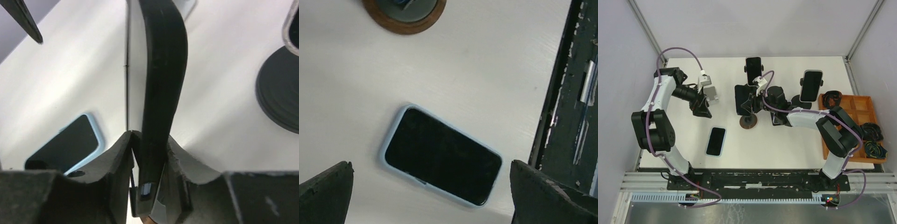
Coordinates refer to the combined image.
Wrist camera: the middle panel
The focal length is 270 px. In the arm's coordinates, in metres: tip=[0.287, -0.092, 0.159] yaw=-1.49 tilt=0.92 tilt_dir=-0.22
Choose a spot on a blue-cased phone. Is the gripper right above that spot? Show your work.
Blue-cased phone: pixel (440, 155)
Spot straight below the gripper: (381, 149)
Error right in the image ≈ 0.067 m
Error up in the image ≈ -0.009 m
Image right, in the arm's axes = (cos(yaw), sin(yaw)) = (cos(-1.49), sin(-1.49)) = (0.081, -0.997)
Image up, in the arm's axes = (-sin(yaw), cos(yaw)) = (0.997, 0.081)
Move = error right · image right + error up · image up = 0.067 · (0.081, -0.997) + (-0.009) · (0.997, 0.081) = (-0.004, -0.068) m
Goal = tip + move = (0.287, -0.092) + (-0.004, -0.068) = (0.283, -0.160) m
Distance to move = √((-0.004)² + (-0.068)²) = 0.068 m
Lined up (within 0.02 m)? 0.068 ≥ 0.02, so no
